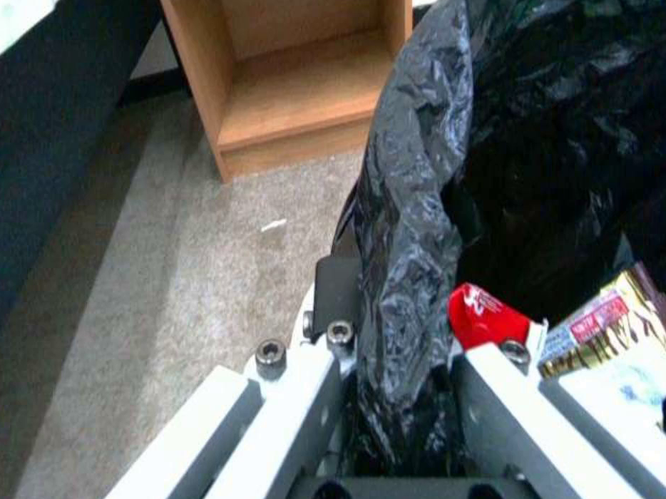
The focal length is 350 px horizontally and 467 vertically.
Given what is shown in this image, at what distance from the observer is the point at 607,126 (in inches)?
7.07

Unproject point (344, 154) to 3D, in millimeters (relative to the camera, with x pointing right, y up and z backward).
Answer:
(25, 150, -734)

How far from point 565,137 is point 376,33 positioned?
0.76m

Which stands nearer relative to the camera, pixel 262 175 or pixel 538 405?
pixel 538 405

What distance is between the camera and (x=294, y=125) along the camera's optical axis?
694 millimetres

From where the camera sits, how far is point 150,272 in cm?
63.6

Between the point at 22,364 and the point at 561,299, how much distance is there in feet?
2.45

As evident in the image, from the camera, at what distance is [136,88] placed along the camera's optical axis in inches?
39.90

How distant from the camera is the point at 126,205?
75.9 centimetres

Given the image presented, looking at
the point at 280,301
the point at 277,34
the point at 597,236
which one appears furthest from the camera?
the point at 277,34

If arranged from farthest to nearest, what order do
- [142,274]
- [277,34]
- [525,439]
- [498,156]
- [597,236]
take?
[277,34]
[142,274]
[597,236]
[498,156]
[525,439]

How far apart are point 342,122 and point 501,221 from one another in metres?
0.51

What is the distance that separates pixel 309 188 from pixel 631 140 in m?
0.55

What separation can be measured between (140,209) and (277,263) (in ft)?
1.17

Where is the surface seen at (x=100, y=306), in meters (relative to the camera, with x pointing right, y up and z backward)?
(-0.407, -0.075, -0.609)

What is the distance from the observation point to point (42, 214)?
399mm

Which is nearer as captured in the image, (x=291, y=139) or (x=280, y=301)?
(x=280, y=301)

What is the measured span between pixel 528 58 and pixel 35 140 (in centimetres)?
49.0

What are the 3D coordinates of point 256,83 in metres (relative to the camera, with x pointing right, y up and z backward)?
(-0.179, 0.291, -0.816)

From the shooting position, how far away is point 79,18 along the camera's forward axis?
1.602 ft

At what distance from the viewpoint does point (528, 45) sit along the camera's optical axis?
0.479 ft

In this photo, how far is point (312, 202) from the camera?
67.2 centimetres

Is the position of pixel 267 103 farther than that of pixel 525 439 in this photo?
Yes
